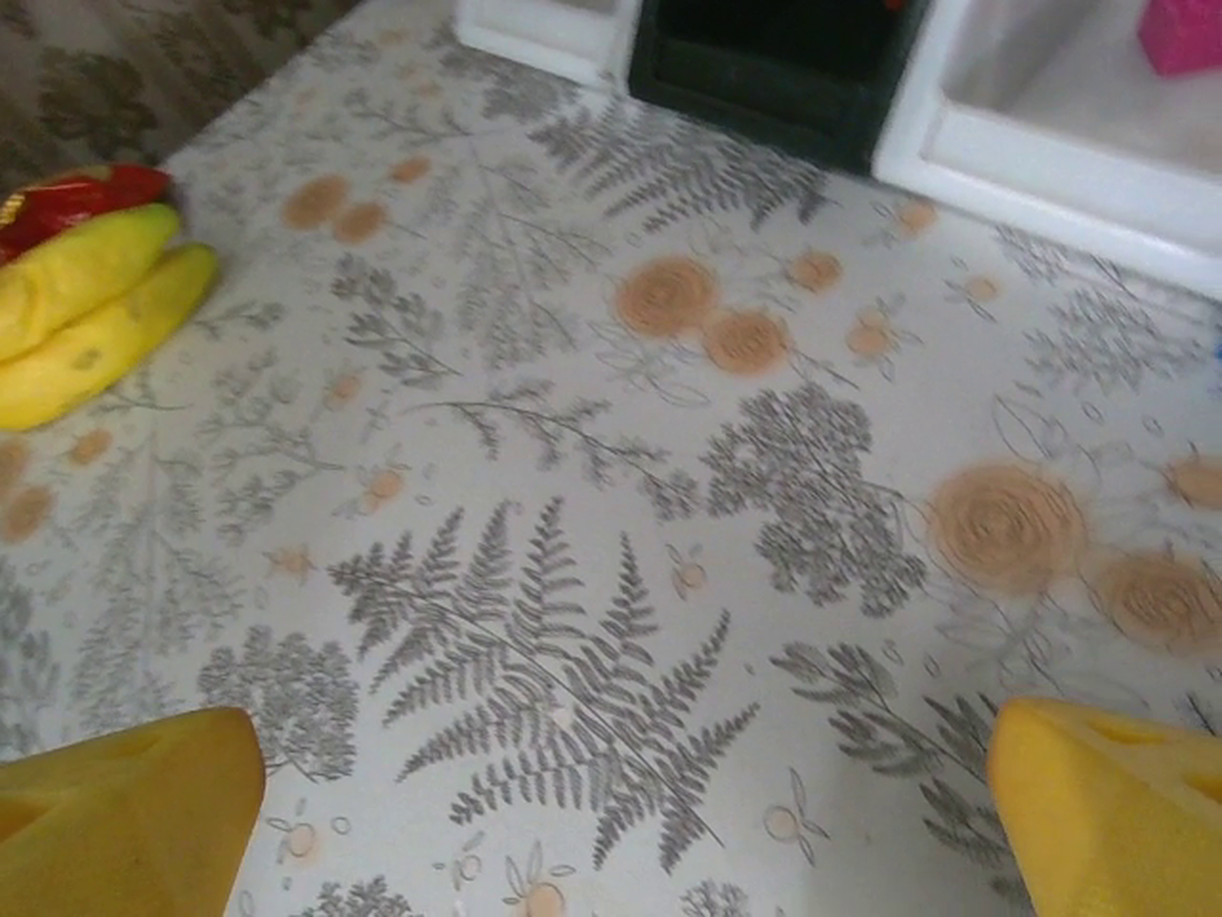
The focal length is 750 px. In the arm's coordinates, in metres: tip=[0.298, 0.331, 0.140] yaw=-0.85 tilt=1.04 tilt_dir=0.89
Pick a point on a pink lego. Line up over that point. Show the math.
Pink lego: at (1190, 48)
Going straight down, the gripper lands at: (749, 842)
Offset right in the picture ≈ 0.188 m
Offset up in the picture ≈ 0.244 m
Picture right, in the arm's axes = (cos(yaw), sin(yaw)) = (cos(-0.85), sin(-0.85)) = (0.660, -0.751)
Picture up, in the arm's axes = (-sin(yaw), cos(yaw)) = (0.751, 0.660)
Move = offset right × picture right + offset up × picture up = 0.188 × (0.660, -0.751) + 0.244 × (0.751, 0.660) = (0.307, 0.020) m
Goal = tip + move = (0.298, 0.331) + (0.307, 0.020) = (0.605, 0.351) m
Distance to move = √(0.307² + 0.020²) = 0.308 m
Lined up before moving (within 0.02 m)? 0.308 ≥ 0.02, so no
